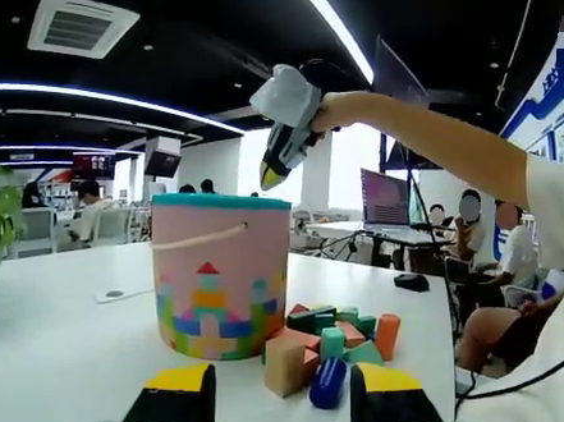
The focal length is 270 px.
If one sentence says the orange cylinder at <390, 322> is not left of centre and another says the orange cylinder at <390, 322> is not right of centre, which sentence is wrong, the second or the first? the second
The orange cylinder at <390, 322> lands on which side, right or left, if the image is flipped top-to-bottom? right
